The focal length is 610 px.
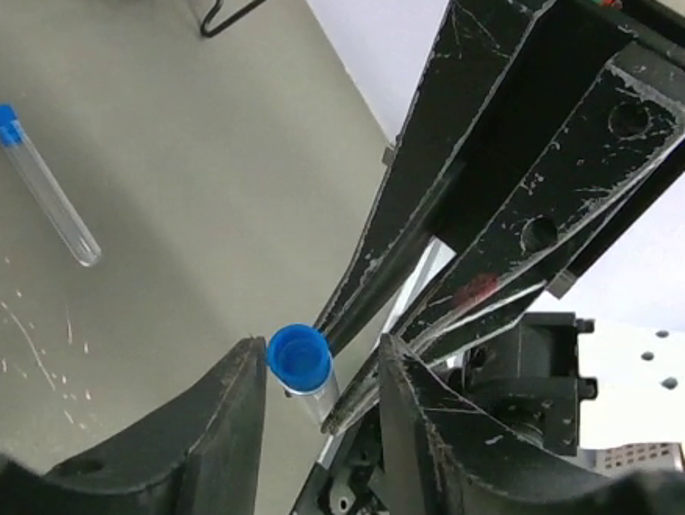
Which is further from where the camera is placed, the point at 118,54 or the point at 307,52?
the point at 307,52

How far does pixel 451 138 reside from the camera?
15.6 cm

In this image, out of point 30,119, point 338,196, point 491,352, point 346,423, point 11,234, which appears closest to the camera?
point 346,423

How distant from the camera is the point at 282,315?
0.409 metres

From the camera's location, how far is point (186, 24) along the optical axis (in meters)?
0.419

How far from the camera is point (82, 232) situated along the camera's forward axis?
1.001 ft

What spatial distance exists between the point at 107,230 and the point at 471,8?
0.236 metres

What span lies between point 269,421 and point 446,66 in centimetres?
9.8

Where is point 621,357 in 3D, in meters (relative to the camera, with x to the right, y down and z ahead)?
(0.160, 0.058, 0.355)

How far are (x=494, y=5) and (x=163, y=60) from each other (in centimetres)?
29.8

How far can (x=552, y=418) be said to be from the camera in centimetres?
35.2

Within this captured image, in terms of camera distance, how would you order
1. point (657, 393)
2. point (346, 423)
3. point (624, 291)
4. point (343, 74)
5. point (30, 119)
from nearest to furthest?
point (346, 423), point (30, 119), point (657, 393), point (343, 74), point (624, 291)

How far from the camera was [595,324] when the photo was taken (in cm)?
37.7

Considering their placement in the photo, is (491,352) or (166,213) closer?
(166,213)

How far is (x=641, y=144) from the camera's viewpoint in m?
0.134

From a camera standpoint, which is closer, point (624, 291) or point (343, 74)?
point (343, 74)

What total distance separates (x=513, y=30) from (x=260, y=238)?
0.956ft

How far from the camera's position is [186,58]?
0.408m

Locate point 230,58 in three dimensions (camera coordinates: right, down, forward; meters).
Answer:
(-0.082, -0.145, 0.447)

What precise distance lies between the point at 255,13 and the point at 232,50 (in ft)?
0.192

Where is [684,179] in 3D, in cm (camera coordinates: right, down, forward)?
(32.8, -7.5, 59.9)

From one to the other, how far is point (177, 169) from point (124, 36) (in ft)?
0.284

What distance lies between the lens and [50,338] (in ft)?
0.902
